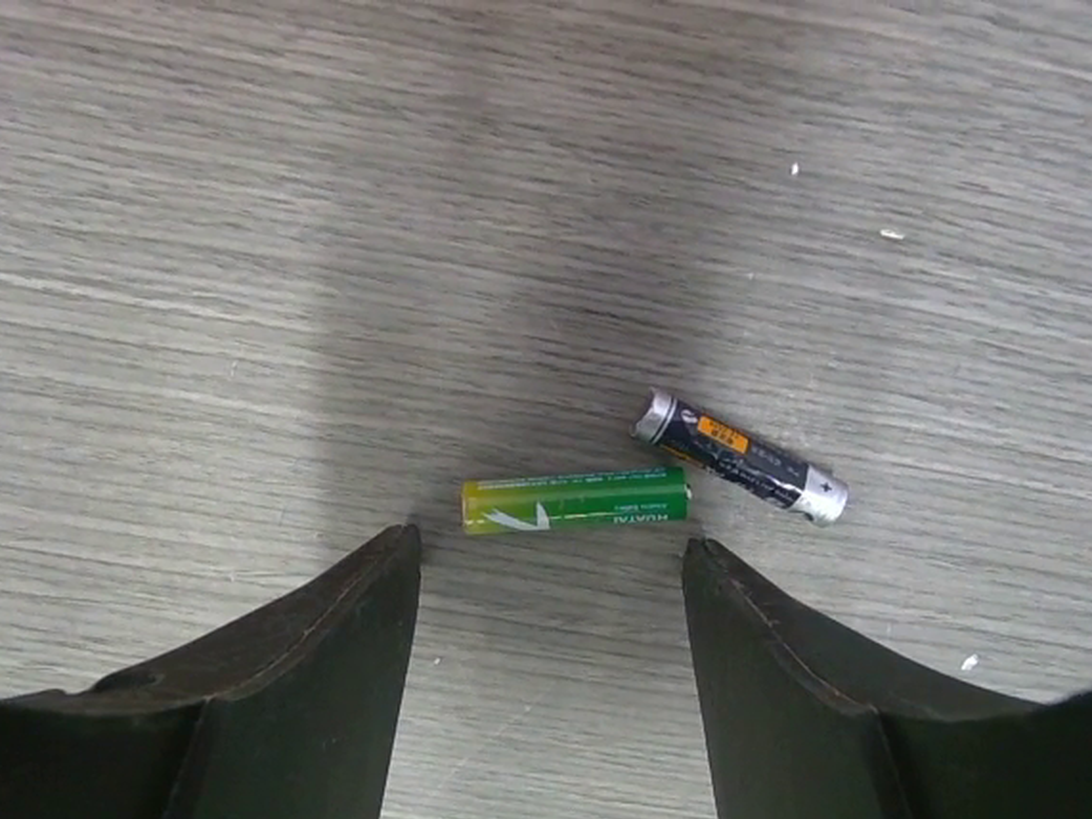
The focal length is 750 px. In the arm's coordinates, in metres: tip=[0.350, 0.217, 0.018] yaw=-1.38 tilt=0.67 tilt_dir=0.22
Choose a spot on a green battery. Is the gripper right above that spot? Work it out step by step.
Green battery: at (576, 504)
Going straight down, the gripper lands at: (549, 546)
Error right in the image ≈ 0.005 m
Error up in the image ≈ 0.011 m
Image right, in the arm's axes = (cos(yaw), sin(yaw)) = (cos(-1.38), sin(-1.38)) = (0.190, -0.982)
Image up, in the arm's axes = (-sin(yaw), cos(yaw)) = (0.982, 0.190)
Move = error right * image right + error up * image up = 0.005 * (0.190, -0.982) + 0.011 * (0.982, 0.190) = (0.012, -0.003) m
Target = tip + move = (0.350, 0.217) + (0.012, -0.003) = (0.362, 0.214) m
Distance to move = sqrt(0.012^2 + (-0.003)^2) = 0.012 m
Lined up (within 0.02 m)? 0.012 < 0.02, so yes
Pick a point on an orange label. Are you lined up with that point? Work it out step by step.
Orange label: at (720, 431)
Going straight down, the gripper lands at: (549, 546)
Error right in the image ≈ 0.031 m
Error up in the image ≈ 0.025 m
Image right, in the arm's axes = (cos(yaw), sin(yaw)) = (cos(-1.38), sin(-1.38)) = (0.190, -0.982)
Image up, in the arm's axes = (-sin(yaw), cos(yaw)) = (0.982, 0.190)
Move = error right * image right + error up * image up = 0.031 * (0.190, -0.982) + 0.025 * (0.982, 0.190) = (0.030, -0.026) m
Target = tip + move = (0.350, 0.217) + (0.030, -0.026) = (0.380, 0.191) m
Distance to move = sqrt(0.030^2 + (-0.026)^2) = 0.040 m
Lined up (within 0.02 m)? 0.040 >= 0.02, so no
